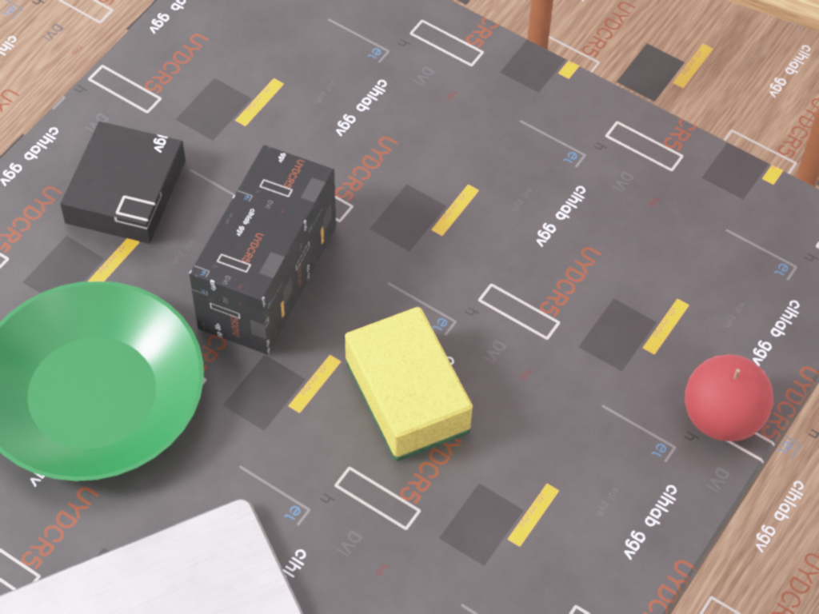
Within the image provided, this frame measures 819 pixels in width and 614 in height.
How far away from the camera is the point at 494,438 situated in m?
1.31

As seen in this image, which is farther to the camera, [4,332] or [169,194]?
[169,194]

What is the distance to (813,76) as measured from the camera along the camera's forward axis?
265.6 centimetres

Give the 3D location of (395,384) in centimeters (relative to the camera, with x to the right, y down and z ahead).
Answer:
(-1.0, 5.3, 128.3)

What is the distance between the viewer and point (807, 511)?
228.8cm

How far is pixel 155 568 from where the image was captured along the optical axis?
123.6cm

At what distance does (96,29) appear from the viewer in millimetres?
2684

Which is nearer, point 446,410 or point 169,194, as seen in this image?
point 446,410

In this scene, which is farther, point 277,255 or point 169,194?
point 169,194

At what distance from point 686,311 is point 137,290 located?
0.40 meters

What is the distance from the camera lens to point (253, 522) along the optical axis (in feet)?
4.12

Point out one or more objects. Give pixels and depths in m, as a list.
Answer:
- sponge (408, 384): 1.283 m
- box (264, 249): 1.298 m

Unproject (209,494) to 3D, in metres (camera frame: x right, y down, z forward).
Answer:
(-0.138, 0.129, 1.279)

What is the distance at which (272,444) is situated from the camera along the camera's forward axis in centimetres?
130.1

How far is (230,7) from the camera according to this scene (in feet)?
4.97

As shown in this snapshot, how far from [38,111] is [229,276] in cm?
139.8

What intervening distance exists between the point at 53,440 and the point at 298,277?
0.21 meters

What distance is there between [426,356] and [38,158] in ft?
1.18
